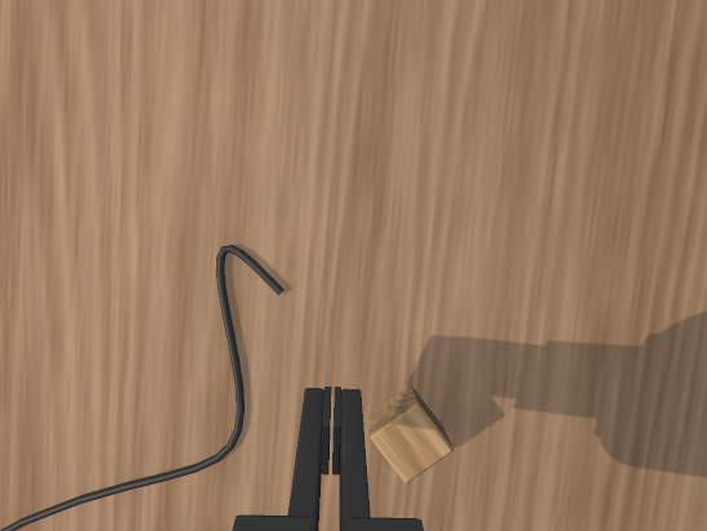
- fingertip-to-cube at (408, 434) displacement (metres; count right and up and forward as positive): 0.030, -0.017, 0.005
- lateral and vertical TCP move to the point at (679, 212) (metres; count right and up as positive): 0.146, 0.060
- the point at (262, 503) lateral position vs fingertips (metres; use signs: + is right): -0.034
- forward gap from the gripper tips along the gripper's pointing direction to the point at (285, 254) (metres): 0.056
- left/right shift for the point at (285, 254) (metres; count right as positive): -0.022
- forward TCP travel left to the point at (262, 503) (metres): 0.015
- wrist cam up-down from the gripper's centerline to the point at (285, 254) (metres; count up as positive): 0.040
